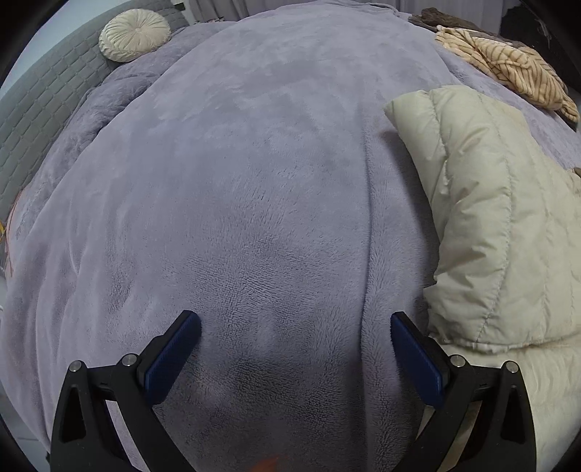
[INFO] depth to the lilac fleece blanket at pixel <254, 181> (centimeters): 14.8
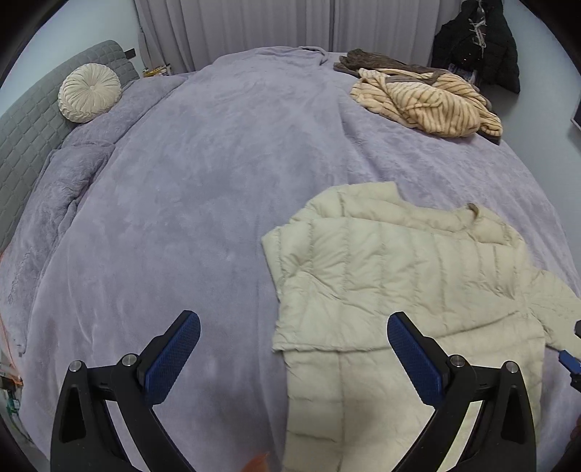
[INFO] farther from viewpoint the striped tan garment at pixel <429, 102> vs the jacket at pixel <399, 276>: striped tan garment
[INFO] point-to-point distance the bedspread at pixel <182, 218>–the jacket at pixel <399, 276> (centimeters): 31.4
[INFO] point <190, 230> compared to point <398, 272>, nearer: point <398, 272>
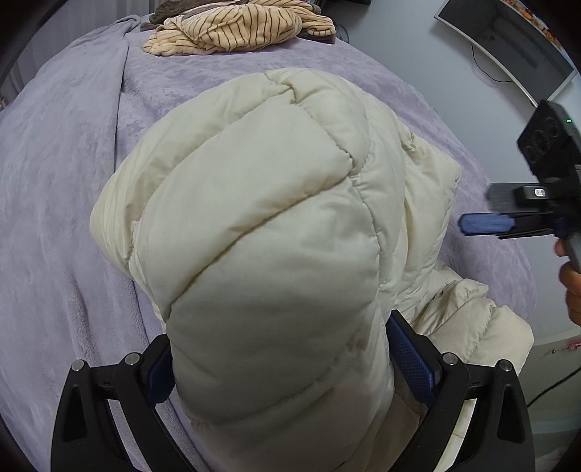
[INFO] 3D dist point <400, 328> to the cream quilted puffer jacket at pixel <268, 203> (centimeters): 8.3
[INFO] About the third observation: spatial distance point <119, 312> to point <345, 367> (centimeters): 20.3
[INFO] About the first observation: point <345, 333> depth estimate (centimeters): 10.4
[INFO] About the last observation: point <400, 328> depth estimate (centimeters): 9.1
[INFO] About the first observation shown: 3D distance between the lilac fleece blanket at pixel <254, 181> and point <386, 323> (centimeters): 12.1
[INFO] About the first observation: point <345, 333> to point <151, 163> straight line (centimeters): 22.6
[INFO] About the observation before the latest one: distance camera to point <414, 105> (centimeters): 42.6
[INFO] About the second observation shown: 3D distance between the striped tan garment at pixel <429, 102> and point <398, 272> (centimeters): 49.9
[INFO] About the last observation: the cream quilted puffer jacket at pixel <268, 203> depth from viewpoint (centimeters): 5.3
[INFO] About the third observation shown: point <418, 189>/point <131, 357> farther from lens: point <418, 189>
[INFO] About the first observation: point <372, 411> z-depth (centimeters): 8.4
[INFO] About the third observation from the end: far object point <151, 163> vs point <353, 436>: point <151, 163>
